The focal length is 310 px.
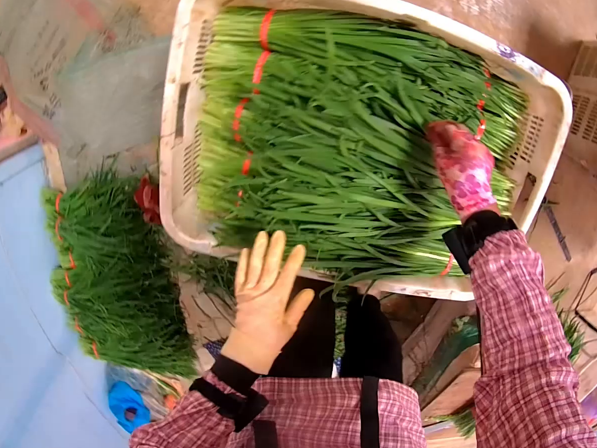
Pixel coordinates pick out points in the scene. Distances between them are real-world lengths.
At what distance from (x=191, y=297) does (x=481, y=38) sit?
3.633 ft

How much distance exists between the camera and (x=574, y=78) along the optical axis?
0.541 metres

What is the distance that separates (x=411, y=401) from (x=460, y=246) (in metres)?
0.298

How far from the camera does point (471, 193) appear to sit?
0.342m

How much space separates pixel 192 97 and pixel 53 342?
1.117 m

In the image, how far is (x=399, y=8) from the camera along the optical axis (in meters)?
0.325

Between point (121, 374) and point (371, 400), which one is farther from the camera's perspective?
point (121, 374)

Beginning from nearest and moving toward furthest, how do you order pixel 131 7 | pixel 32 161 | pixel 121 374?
pixel 131 7 < pixel 32 161 < pixel 121 374

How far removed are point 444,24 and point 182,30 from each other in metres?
0.374

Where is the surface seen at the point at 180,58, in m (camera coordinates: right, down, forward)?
(-0.175, -0.238, 0.380)

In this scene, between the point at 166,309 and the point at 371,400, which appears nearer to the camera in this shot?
the point at 371,400

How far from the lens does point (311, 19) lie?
15.83 inches

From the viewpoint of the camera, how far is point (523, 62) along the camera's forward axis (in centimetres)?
32.4

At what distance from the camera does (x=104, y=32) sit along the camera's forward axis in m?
0.584

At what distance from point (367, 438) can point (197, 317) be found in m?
0.883

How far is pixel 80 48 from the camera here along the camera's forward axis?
0.581 m

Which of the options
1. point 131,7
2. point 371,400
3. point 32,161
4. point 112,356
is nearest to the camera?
point 371,400

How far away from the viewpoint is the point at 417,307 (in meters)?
1.021

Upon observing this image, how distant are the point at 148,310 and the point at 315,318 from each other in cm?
65.0

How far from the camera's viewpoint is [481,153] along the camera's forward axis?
1.090 ft

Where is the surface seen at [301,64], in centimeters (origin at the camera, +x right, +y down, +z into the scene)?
(0.4, -24.0, 42.3)

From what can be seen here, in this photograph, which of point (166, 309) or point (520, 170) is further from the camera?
point (166, 309)

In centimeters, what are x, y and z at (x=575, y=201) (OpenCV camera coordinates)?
(101.2, -6.5, 78.6)
